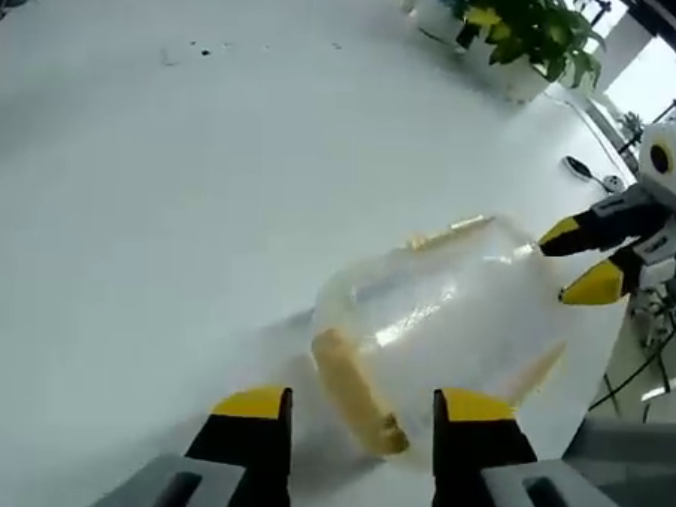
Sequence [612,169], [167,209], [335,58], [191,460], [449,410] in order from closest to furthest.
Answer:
[191,460], [449,410], [167,209], [335,58], [612,169]

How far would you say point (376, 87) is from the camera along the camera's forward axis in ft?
1.284

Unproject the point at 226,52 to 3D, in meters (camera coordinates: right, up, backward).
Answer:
(-0.149, 0.252, -0.327)

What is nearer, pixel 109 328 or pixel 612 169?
pixel 109 328

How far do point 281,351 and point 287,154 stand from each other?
17.2 centimetres

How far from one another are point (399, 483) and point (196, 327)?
167 mm

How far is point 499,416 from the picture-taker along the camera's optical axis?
0.252ft

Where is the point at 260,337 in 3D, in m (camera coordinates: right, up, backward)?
(-0.050, -0.053, -0.192)

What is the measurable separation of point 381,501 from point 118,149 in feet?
1.103

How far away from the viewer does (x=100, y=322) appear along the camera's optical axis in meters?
0.157

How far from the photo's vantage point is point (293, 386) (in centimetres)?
18.4

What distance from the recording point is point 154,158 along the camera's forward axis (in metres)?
0.225

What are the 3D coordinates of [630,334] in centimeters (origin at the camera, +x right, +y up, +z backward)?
(246.8, -73.7, -176.4)

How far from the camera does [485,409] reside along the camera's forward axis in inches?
3.27

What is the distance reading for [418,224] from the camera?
11.24 inches

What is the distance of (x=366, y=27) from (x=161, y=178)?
0.531m

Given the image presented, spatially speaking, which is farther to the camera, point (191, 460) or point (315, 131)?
point (315, 131)

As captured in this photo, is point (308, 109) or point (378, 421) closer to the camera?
point (378, 421)

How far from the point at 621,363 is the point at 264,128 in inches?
107.37

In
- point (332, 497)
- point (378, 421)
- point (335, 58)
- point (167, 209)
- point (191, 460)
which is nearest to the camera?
point (191, 460)

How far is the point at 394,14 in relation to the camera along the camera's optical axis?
658 mm

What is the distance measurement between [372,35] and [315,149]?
397 mm

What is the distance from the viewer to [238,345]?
0.185 meters
